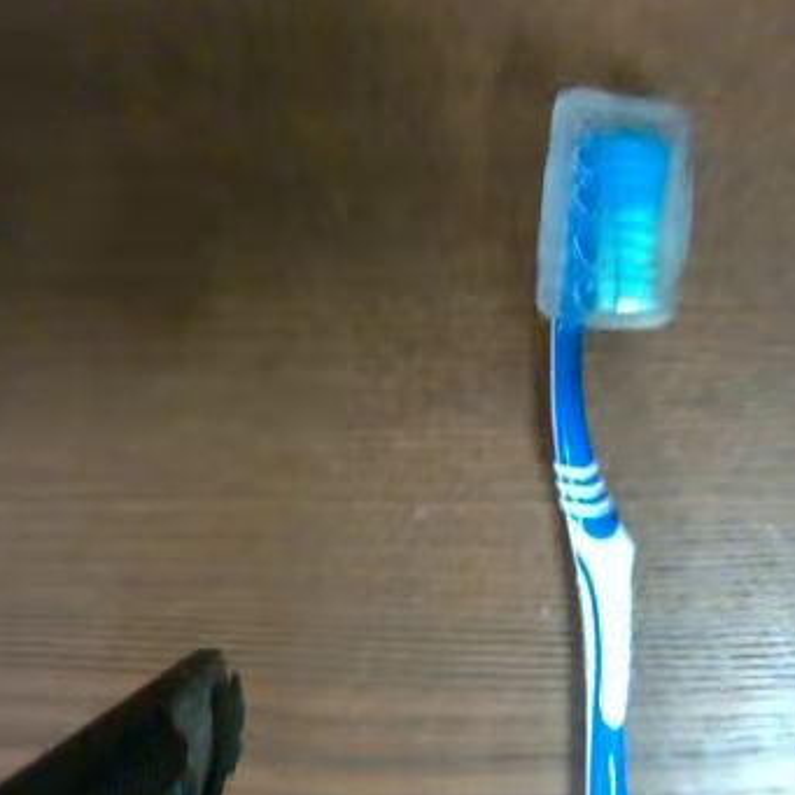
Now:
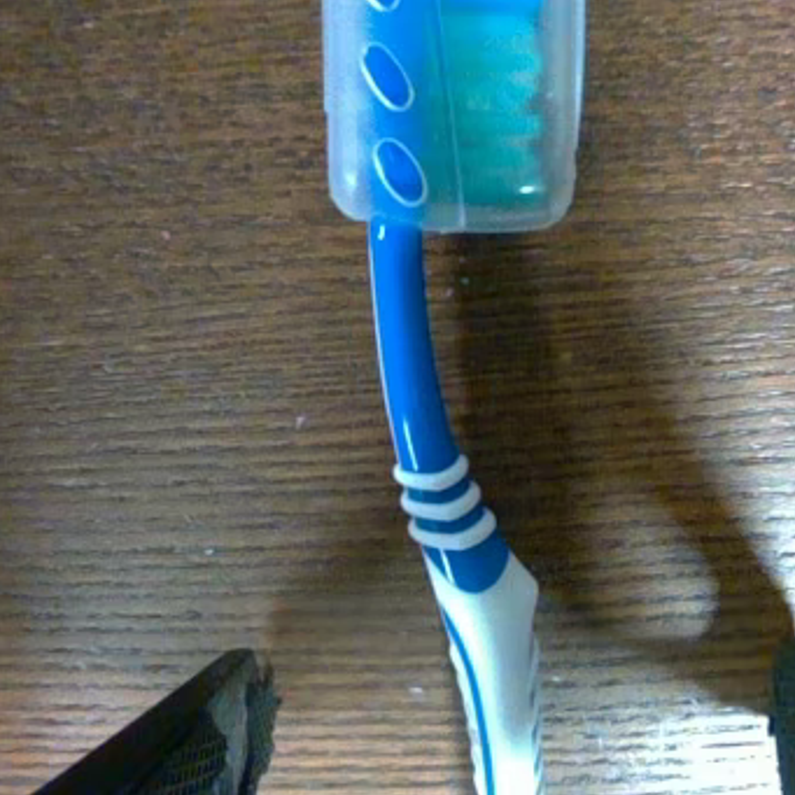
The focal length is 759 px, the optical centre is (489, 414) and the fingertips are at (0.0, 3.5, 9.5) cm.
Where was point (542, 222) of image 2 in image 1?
[663, 329]
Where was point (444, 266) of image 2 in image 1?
[595, 359]
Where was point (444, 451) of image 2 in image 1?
[587, 452]
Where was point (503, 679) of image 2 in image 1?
[613, 599]
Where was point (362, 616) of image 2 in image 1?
[516, 560]
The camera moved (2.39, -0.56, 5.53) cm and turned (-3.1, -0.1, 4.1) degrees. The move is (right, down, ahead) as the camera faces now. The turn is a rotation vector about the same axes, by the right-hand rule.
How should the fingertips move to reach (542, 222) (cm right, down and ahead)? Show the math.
Same point in image 1: (663, 329)
Lens distortion: small
Without the rotation = (663, 329) rotated by (3.1, 0.1, -4.1) degrees = (658, 275)
Disparity in x = 658 - 542 = 116 px
Pixels from centre = 658 - 489 = 169 px
Depth = (focal length * move right - pixels from centre * move ahead) / disparity = (759 * 2.39 - 169 * 5.53) / 116 = (1814.01 - 934.57) / 116 = 879.44 / 116 = 7.6 cm
Right of the camera = (x - centre x) * depth / focal length = (542 - 489) * 7.6 / 759 = 0.5 cm
Down from the camera = (y - centre y) * depth / focal length = (222 - 414) * 7.6 / 759 = -1.9 cm
From the fingertips = (right, down, depth) - fingertips = (0.5, -1.9, 7.6) - (0.0, 3.5, 9.5) = (0.5, -5.4, -1.9) cm
Would the fingertips close on that exact spot? no
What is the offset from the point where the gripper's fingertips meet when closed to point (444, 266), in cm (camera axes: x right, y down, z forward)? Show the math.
Same point in image 1: (595, 359)
Lens distortion: small
Without the rotation = (595, 359) rotated by (3.1, 0.1, -4.1) degrees = (591, 310)
Disparity in x = 591 - 444 = 147 px
Pixels from centre = 591 - 489 = 102 px
Depth = (focal length * move right - pixels from centre * move ahead) / disparity = (759 * 2.39 - 102 * 5.53) / 147 = (1814.01 - 564.06) / 147 = 1249.95 / 147 = 8.5 cm
Right of the camera = (x - centre x) * depth / focal length = (444 - 489) * 8.5 / 759 = -0.5 cm
Down from the camera = (y - centre y) * depth / focal length = (266 - 414) * 8.5 / 759 = -1.7 cm
From the fingertips = (right, down, depth) - fingertips = (-0.5, -1.7, 8.5) - (0.0, 3.5, 9.5) = (-0.5, -5.2, -1.0) cm
Would the fingertips close on that exact spot? no
